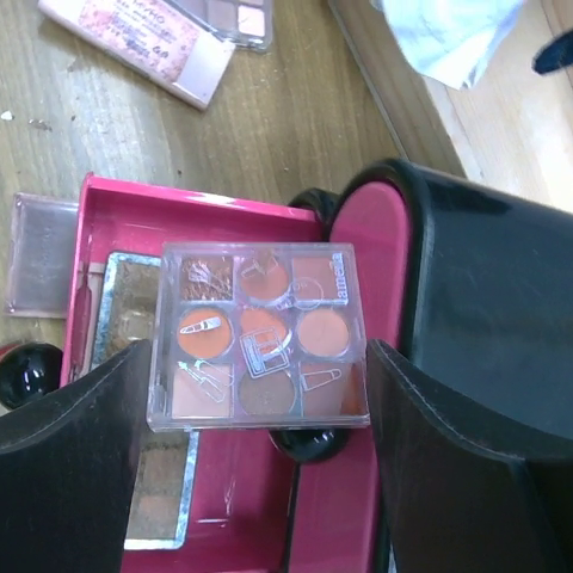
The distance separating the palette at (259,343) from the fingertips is 0.1 inches.
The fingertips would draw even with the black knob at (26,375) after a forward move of 0.5 inches.
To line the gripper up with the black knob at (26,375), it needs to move 3.7 inches to the left.
